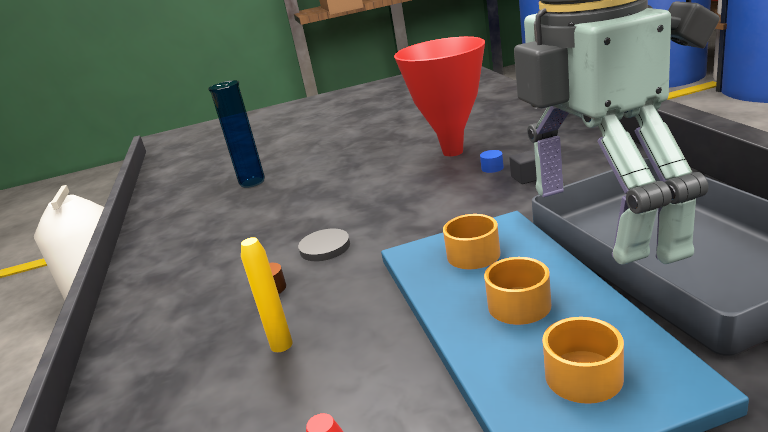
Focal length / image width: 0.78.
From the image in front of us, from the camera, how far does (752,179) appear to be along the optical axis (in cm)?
55.1

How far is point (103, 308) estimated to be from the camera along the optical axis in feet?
1.908

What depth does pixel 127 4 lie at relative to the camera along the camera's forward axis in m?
3.908

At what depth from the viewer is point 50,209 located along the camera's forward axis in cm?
225.0

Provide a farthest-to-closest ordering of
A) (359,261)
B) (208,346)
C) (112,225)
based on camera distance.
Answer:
(112,225) → (359,261) → (208,346)

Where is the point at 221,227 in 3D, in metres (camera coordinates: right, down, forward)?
(-0.189, 0.013, 0.703)

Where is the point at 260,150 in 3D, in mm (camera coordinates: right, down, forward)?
(-192, -102, 937)

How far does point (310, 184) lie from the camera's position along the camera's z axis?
0.774 meters

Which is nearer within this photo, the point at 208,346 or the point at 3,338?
the point at 208,346

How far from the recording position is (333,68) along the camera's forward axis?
4406mm

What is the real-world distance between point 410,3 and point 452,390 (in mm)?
4298

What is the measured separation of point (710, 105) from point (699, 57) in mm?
489

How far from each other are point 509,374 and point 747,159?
1.107ft

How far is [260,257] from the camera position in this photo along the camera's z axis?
43.7 cm

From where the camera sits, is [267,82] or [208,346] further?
[267,82]

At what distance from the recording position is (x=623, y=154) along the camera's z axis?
35.1cm

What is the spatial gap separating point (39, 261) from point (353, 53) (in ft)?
8.197

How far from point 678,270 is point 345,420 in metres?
0.281

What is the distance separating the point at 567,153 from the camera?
2.357 feet

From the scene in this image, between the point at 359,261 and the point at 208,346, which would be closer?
the point at 208,346

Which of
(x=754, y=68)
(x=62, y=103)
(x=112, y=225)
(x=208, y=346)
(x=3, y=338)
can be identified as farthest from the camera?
(x=62, y=103)

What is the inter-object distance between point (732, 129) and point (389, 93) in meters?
0.637

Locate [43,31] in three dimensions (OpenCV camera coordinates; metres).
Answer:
(-2.171, -1.176, 3.846)
